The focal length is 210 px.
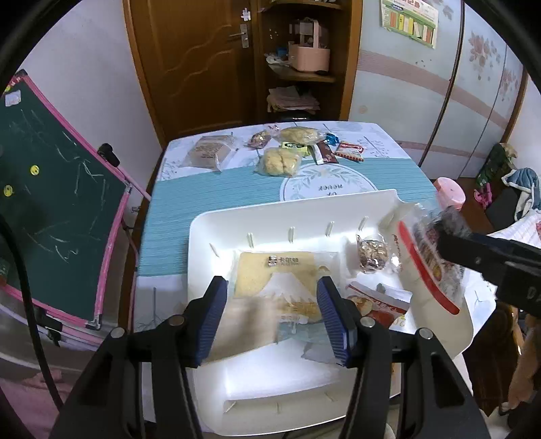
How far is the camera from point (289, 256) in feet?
0.861

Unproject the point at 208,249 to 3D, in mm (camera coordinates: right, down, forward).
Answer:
(-80, 28, 265)

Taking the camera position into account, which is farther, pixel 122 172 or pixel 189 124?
pixel 189 124

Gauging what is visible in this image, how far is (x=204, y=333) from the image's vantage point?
72 mm

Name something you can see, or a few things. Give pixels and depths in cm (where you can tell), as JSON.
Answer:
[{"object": "brown cake pack", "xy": [208, 155], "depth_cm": 39.4}, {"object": "white tray", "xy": [216, 226], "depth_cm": 25.4}, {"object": "yellow cake pack", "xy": [274, 273], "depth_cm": 24.9}, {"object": "beige cracker pack", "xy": [243, 326]}, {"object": "green chalkboard", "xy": [50, 202]}]

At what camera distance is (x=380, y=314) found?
0.647 feet

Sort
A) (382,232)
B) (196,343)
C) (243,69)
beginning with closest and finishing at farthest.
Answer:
(196,343) < (382,232) < (243,69)

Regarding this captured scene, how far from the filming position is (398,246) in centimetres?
27.3

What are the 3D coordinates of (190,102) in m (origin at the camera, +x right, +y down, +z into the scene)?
(-0.578, -0.938, 1.257)

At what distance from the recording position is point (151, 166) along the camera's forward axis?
1338mm

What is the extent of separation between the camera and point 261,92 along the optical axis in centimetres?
126.5

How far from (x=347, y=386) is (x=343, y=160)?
0.427 metres

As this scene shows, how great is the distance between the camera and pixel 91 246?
0.405 m

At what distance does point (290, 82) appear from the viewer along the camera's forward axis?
1215mm

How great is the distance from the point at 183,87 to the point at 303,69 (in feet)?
2.898

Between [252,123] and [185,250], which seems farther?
[252,123]

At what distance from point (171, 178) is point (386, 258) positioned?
43.8 centimetres

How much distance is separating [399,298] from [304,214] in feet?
0.583
